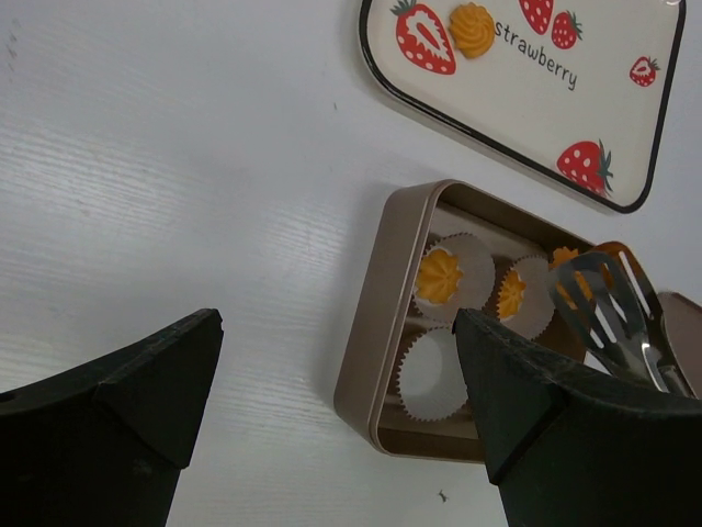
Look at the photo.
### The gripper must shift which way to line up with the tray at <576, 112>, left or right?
right

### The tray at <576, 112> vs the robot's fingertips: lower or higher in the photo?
higher

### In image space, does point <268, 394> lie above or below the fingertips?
below

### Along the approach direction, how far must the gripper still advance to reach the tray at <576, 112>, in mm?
288

